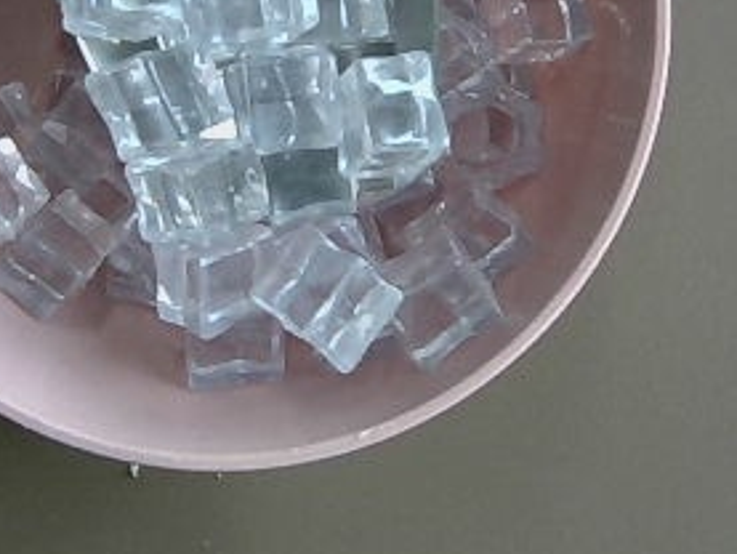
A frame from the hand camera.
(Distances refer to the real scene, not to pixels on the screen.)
Going straight from pixel <411, 262> to pixel <264, 171> covers 40 mm.
Going straight from pixel <717, 65> to pixel <200, 83> covers 165 mm.
Going straight from pixel <22, 193> to pixel <307, 392> covers 86 mm.
The z-distance from the camera to pixel <466, 414> is 367 mm.
From the viewpoint of this photo, pixel <264, 171> is 280 mm away.
